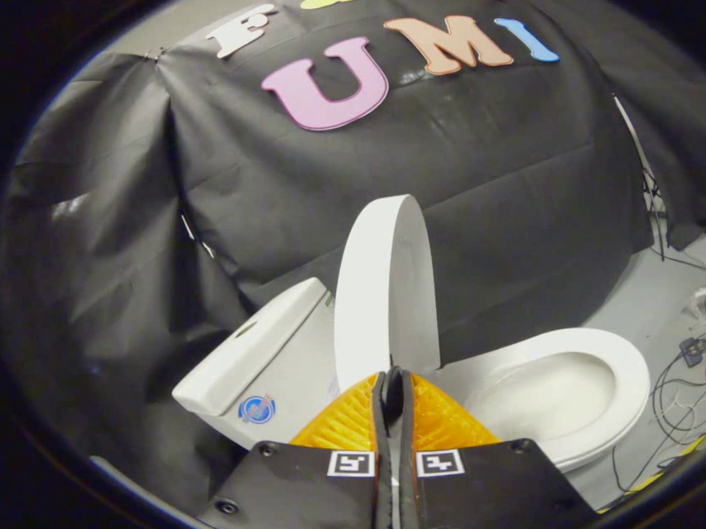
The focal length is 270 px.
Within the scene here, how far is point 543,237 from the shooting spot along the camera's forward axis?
0.608 meters

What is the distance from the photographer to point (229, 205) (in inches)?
26.19

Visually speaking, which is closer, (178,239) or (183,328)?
(183,328)

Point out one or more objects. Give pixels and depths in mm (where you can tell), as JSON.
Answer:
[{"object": "tank", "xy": [253, 350], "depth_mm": 310}, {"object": "bowl", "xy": [549, 395]}, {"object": "round blue sticker", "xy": [256, 408]}, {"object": "seat ring", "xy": [630, 377]}]

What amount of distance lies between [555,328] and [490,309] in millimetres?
291

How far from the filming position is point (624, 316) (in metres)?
0.554

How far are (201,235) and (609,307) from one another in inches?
53.73

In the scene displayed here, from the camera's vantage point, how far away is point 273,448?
64 millimetres

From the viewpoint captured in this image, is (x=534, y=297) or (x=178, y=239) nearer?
(x=178, y=239)

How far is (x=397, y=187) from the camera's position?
2.047 ft

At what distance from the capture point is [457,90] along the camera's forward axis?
0.525 meters

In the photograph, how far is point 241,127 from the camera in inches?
23.85

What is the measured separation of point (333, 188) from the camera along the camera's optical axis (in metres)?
0.641

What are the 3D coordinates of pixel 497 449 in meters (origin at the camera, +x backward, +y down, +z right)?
(-0.055, 0.066, 0.041)

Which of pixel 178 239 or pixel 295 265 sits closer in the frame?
pixel 178 239

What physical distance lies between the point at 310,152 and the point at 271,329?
0.495 metres

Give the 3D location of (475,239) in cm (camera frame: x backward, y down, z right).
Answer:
(-63.2, -7.6, 30.7)

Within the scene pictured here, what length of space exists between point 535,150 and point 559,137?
0.116 metres
